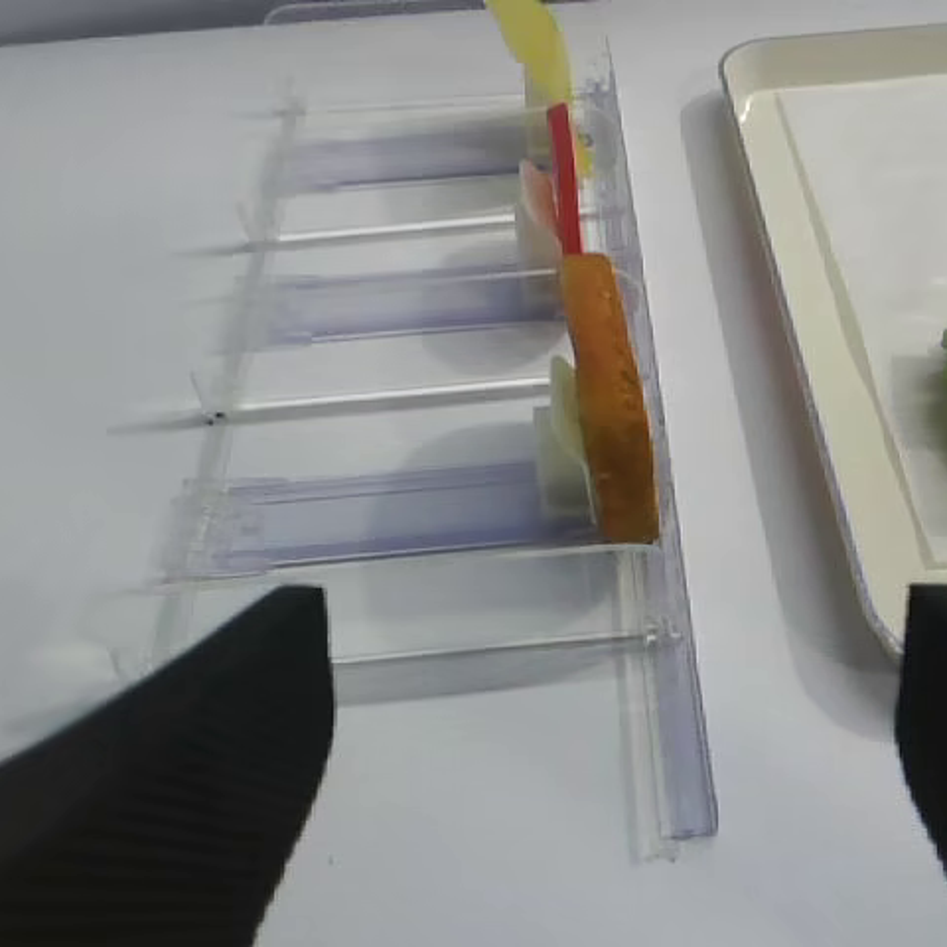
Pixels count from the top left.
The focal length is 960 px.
In the image seen by the wrist camera, must the arm shift upward or downward to aim at the tray at pixel column 916, row 156?
Answer: up
left/right distance from the fingertips to the tray at pixel column 916, row 156
Measure in centimeters. Roughly is fine.
Answer: 15 cm to the right
In this picture, how far from the camera is the tray at pixel column 916, row 156 (centimeters)? Roughly is fine.
Answer: around 48 cm
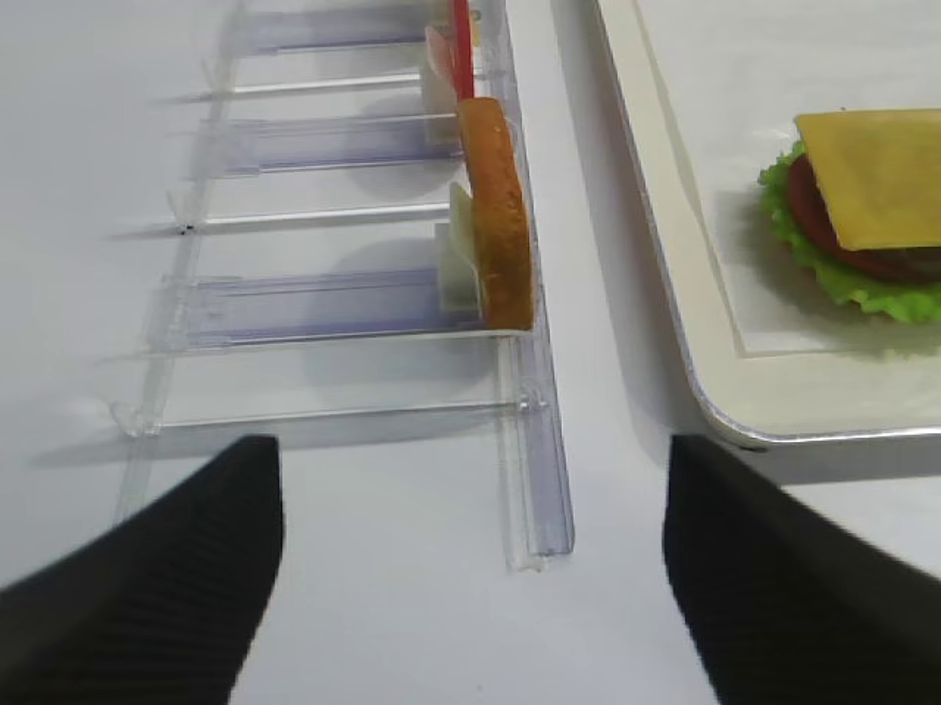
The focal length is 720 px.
In the image seen by the wrist camera, must the arm shift upward or downward to aim at the cheese?
Answer: up
left/right distance from the fingertips to the tray at pixel column 860, row 388
Measure in centimeters. Roughly is fine.
Answer: 16 cm to the right
In this picture, how far from the camera is the tray at pixel column 860, row 388 (centimeters)? Roughly is fine.
Answer: around 31 cm
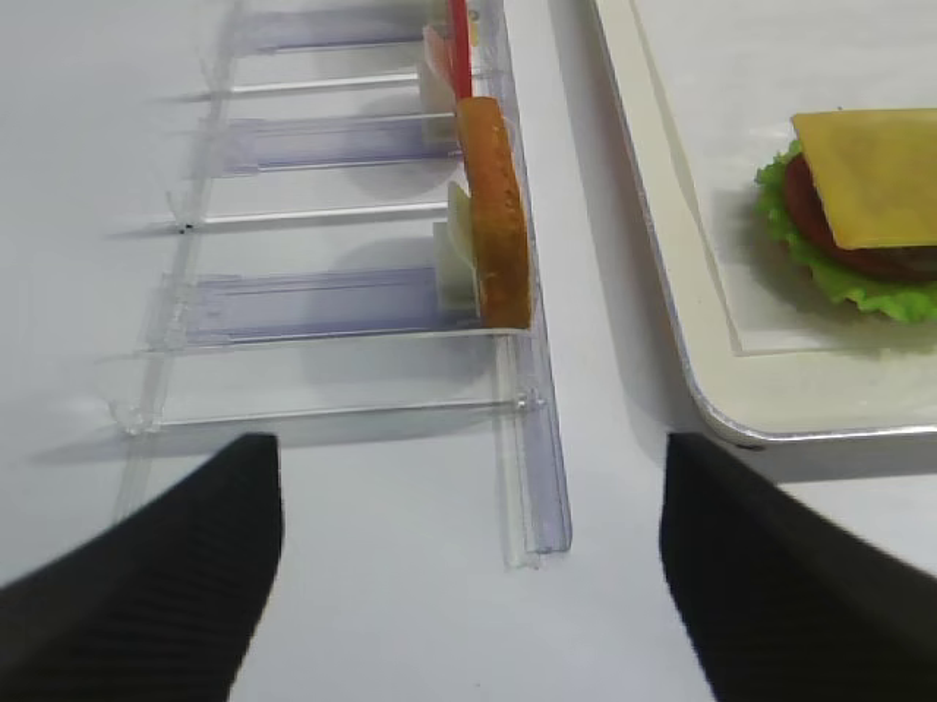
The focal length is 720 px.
In the image seen by the wrist camera, must the arm shift upward or downward to aim at the cheese?
Answer: up
left/right distance from the fingertips to the patty
Measure in centimeters. Roughly is fine.
Answer: 18 cm to the right
In this picture, how far from the camera is the patty (centimeters)? Roughly is fine.
Answer: around 30 cm
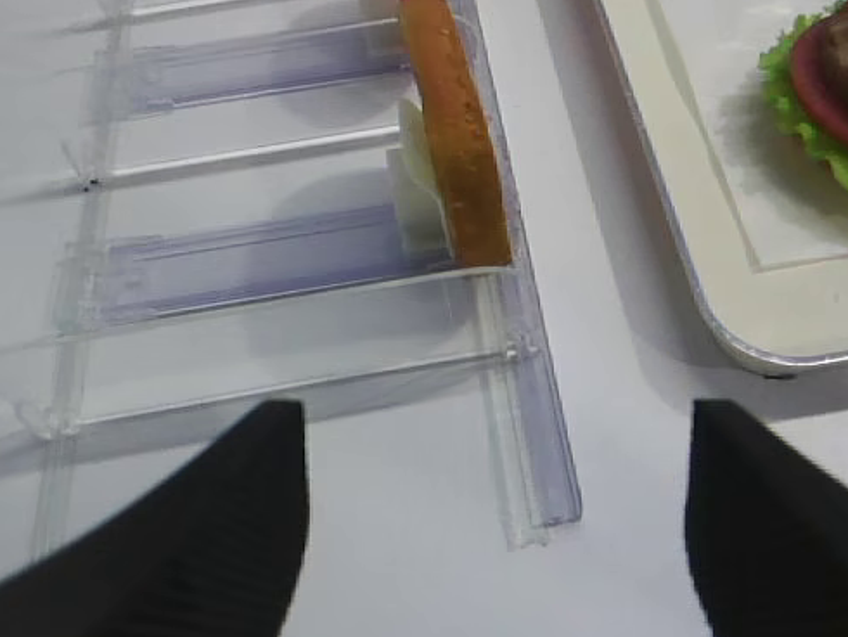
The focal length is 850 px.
left/right distance from the fingertips to the tray at pixel column 788, row 315
Measure in centimeters. Roughly is fine.
Answer: 11 cm to the right
In this picture, how far from the camera is the tray at pixel column 788, row 315 (centimeters)? Roughly is fine.
Answer: around 31 cm
